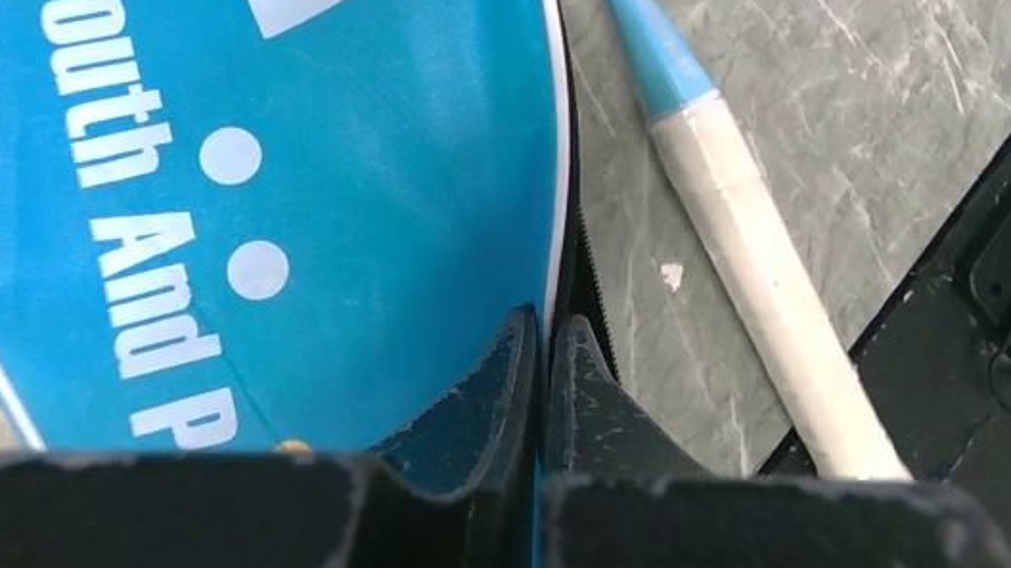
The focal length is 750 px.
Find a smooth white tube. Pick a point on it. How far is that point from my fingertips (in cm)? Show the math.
Where the fingertips would meet: at (555, 329), depth ≈ 14.9 cm
Smooth white tube: at (713, 169), depth ≈ 23.9 cm
Forward = object depth - fingertip depth = 23.9 - 14.9 = 9.0 cm
Right of the fingertips ≈ 4.7 cm
Down from the fingertips ≈ -4.0 cm
Straight-line distance = √(forward² + right² + down²) = √(9.0² + 4.7² + (-4.0)²) = 10.9 cm
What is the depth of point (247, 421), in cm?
16.3
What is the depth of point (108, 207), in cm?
16.3
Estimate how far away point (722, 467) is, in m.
0.257
